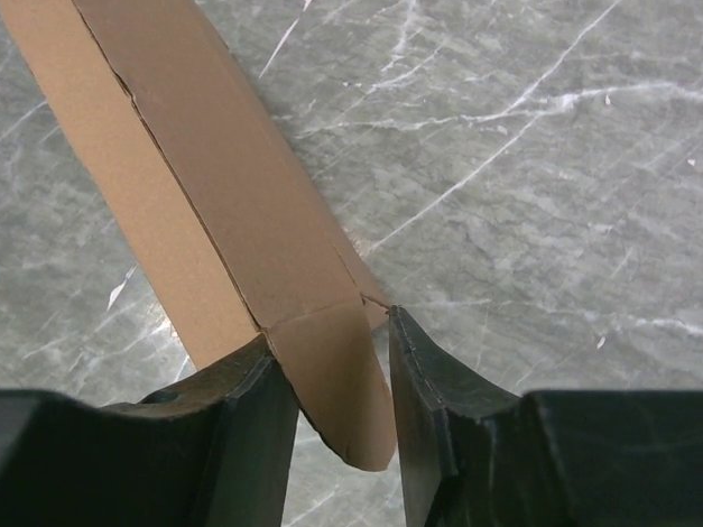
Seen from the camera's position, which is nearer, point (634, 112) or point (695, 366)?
point (695, 366)

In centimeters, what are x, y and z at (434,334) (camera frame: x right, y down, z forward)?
(6.1, 5.3, 32.5)

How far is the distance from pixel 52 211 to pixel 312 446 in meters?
0.294

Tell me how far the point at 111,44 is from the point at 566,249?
0.999 ft

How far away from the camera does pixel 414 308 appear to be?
0.330 meters

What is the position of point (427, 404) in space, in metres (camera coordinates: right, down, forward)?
(0.012, 0.023, 0.071)

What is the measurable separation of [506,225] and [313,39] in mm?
224

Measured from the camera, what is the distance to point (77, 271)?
36.7 centimetres

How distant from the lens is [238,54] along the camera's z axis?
0.379 metres

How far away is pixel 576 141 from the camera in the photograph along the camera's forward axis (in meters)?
0.333

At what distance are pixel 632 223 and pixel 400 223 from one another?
17.2 cm

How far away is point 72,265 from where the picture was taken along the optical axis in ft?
1.208

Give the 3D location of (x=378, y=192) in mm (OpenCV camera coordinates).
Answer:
(21, -56, 346)

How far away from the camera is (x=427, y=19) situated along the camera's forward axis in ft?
1.190

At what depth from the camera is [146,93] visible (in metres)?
0.169

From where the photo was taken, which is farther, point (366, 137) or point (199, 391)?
point (366, 137)

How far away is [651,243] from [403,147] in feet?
0.652

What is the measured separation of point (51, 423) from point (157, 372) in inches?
13.53

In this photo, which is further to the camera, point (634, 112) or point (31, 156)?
point (31, 156)

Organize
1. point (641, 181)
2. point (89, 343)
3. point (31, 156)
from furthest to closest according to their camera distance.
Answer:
point (31, 156) → point (89, 343) → point (641, 181)

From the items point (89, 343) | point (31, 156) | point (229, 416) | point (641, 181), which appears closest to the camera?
point (229, 416)

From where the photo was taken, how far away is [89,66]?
0.557ft

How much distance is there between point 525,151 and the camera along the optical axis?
1.106ft
